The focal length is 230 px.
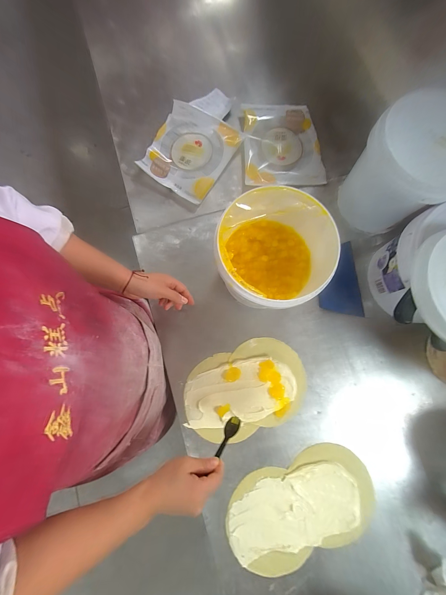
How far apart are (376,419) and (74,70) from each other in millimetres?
2250

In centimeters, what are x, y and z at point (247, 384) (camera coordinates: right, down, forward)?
(5.2, 18.7, 49.0)

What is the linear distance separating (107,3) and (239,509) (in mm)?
1287

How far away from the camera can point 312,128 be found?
1.860 ft

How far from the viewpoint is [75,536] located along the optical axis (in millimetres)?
287

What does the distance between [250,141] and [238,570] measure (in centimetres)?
91.5

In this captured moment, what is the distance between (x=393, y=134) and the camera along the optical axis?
16.84 inches

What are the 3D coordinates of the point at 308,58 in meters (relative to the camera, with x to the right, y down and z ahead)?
(0.219, -0.614, 0.587)

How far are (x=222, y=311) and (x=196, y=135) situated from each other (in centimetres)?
44.5

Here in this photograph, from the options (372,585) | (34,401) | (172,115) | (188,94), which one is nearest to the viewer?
(34,401)

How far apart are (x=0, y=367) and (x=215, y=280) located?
0.398 meters

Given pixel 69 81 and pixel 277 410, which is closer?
pixel 277 410

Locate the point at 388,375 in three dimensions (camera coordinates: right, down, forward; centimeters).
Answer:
(35.8, 16.8, 49.6)

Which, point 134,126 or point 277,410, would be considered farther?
point 134,126

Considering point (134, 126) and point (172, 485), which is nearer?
point (172, 485)

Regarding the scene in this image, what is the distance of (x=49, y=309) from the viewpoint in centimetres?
22.3

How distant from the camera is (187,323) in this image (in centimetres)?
52.3

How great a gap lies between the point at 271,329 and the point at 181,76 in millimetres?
695

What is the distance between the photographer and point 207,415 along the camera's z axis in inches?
19.03

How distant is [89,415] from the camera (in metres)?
0.280

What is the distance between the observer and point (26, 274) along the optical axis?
209 mm

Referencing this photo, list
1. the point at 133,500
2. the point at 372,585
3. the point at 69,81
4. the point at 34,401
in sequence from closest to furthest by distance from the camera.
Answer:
the point at 34,401
the point at 133,500
the point at 372,585
the point at 69,81

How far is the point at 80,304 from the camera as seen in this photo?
265 mm
